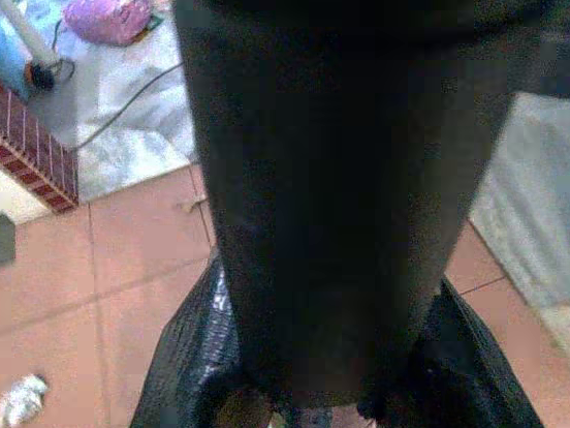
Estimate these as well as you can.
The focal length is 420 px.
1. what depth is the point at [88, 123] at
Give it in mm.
1227 mm from the camera.
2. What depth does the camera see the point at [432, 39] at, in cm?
4.8 cm or so.
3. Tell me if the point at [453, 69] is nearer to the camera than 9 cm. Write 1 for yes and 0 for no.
1
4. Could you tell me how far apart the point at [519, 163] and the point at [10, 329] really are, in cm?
Approximately 122.0 cm.
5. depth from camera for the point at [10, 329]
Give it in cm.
Its depth is about 94.7 cm.
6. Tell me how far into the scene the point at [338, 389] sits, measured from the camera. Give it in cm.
The camera is 6.4 cm from the point at [338, 389].
